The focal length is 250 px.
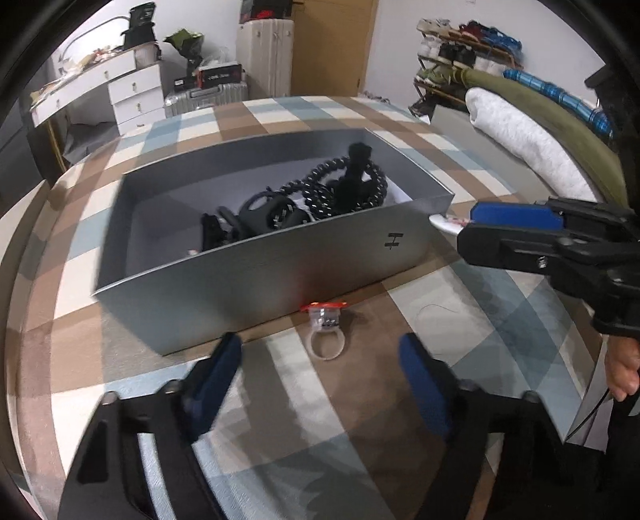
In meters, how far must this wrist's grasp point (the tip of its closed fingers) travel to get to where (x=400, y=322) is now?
0.050

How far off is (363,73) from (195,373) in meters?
2.600

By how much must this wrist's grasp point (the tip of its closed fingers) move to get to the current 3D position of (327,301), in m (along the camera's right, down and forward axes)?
(0.005, -0.018, 0.015)

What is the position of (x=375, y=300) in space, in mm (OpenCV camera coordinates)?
(34, 17, 150)

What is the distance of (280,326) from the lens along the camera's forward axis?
134 mm

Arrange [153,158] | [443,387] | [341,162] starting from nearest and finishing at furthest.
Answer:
1. [443,387]
2. [341,162]
3. [153,158]

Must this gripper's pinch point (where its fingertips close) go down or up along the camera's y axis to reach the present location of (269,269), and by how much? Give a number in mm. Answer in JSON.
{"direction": "up", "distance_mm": 36}

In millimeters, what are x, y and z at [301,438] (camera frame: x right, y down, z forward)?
(-9, 78, 98)

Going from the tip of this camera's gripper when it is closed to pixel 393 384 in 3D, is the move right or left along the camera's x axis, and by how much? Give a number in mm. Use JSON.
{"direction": "right", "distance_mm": 40}

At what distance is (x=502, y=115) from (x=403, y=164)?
311 mm

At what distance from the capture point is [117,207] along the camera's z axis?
0.097 meters

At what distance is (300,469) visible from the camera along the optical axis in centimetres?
8.8

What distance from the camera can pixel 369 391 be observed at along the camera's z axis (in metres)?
0.116

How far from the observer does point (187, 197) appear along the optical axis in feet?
0.490

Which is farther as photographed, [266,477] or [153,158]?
[153,158]

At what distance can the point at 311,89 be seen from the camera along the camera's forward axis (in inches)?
68.09

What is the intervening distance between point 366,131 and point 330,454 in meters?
0.213

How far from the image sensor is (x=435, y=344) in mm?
135

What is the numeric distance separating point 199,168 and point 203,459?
16.9 centimetres

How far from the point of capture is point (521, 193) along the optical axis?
296 mm

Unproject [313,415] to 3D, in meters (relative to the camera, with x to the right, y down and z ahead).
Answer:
(-0.003, 0.069, 0.106)

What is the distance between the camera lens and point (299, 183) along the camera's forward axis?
161mm

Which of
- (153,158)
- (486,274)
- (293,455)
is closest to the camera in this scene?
(293,455)

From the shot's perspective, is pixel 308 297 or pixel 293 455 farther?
pixel 308 297

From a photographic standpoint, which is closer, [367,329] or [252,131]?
[367,329]

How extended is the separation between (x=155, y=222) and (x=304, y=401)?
15.2cm

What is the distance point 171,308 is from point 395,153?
16.4cm
